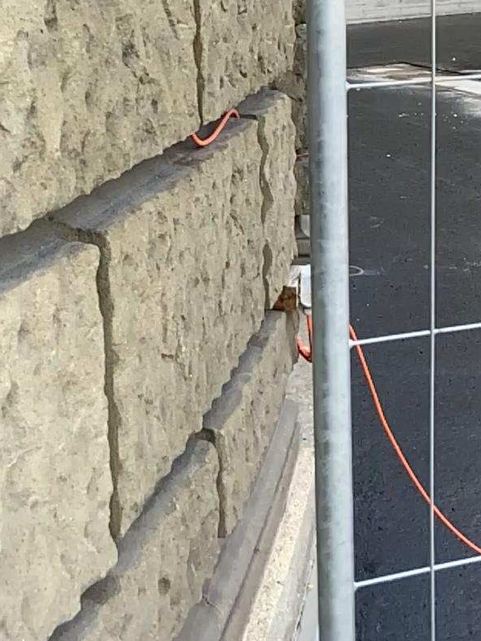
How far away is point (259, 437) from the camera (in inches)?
113

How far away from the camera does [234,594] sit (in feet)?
8.55

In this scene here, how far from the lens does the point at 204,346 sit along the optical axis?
93.2 inches

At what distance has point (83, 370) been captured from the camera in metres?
1.72

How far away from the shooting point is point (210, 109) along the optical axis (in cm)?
238

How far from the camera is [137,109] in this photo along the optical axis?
1918mm

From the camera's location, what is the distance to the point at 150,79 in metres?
1.97

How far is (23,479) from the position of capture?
5.01ft
